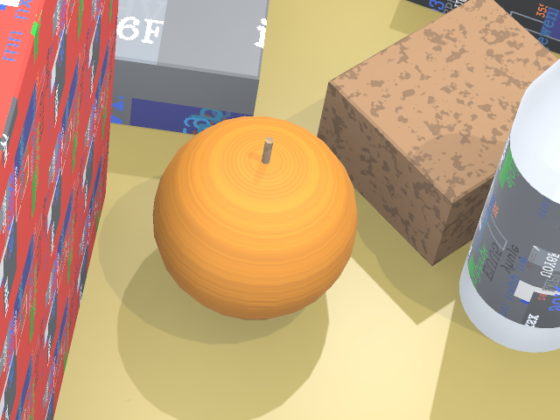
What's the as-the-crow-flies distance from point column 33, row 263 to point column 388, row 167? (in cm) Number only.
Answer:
20
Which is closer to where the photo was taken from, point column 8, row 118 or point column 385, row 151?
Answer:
point column 8, row 118
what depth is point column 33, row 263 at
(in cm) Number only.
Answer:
44
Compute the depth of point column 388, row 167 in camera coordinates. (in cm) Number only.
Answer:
61
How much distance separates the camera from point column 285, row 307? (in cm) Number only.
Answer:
58
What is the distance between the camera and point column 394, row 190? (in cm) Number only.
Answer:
62
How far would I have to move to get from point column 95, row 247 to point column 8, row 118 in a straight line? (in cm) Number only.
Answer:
26
